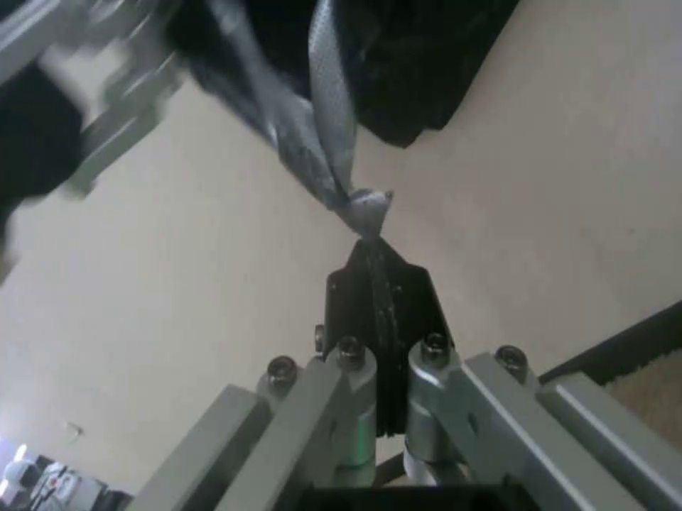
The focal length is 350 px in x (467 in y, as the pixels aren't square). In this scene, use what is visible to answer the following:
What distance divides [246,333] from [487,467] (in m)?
0.500

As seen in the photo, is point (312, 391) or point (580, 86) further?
point (580, 86)

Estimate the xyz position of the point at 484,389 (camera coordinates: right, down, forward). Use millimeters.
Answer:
(31, 22, 76)

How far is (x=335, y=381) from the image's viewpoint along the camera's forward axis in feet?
0.268

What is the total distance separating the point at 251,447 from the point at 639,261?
45.9cm

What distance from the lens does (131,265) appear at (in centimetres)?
49.0

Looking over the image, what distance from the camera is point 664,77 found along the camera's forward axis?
0.282m

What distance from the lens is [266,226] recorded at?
420 mm

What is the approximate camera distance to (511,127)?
0.322 m

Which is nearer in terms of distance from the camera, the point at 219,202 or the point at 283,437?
the point at 283,437

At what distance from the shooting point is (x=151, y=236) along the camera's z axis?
1.495ft

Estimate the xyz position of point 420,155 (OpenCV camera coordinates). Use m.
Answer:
(0.079, -0.076, 0.347)

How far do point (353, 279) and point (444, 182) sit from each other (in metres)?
0.263

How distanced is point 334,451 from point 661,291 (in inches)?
18.94

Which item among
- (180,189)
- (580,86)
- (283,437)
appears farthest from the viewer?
(180,189)

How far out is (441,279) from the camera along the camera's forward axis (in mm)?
431

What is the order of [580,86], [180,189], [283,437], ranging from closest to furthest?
[283,437], [580,86], [180,189]

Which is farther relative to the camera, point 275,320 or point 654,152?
point 275,320

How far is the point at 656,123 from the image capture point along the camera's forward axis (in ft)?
0.988

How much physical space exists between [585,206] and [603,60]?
0.114 meters

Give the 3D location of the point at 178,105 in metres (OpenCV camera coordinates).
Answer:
(-0.167, -0.115, 0.350)

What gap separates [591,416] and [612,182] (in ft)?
1.140

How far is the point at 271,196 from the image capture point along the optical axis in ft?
1.300
